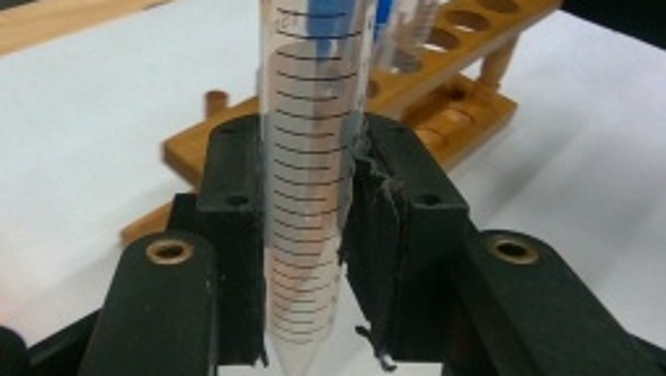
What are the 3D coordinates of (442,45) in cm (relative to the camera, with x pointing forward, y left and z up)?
(26.5, -5.0, 6.6)

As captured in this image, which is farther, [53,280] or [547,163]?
[547,163]

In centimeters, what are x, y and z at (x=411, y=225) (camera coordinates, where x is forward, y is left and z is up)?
(7.6, -1.0, -0.5)

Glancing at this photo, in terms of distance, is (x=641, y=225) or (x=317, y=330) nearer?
(x=317, y=330)

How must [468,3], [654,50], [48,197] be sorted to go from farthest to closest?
1. [654,50]
2. [468,3]
3. [48,197]

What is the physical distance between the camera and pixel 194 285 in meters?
0.06

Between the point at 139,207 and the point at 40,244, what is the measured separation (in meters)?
0.05

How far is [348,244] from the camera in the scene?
0.10 meters

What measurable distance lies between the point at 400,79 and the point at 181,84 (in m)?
0.17

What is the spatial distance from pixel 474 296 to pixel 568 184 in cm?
28.6

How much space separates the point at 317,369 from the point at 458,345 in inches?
6.14

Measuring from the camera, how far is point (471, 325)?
0.243 feet

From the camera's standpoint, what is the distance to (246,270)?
79 millimetres

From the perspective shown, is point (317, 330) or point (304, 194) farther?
point (317, 330)

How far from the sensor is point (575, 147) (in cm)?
36.2

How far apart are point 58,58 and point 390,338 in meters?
0.34

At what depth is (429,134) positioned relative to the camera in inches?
12.73

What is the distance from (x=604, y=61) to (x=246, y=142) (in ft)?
1.40

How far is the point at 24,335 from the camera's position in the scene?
8.27 inches

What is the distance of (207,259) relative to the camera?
0.07 metres

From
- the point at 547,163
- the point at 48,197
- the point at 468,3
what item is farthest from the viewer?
the point at 547,163

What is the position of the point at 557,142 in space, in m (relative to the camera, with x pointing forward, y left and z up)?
(0.363, -0.134, 0.029)

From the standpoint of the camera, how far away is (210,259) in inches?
2.73
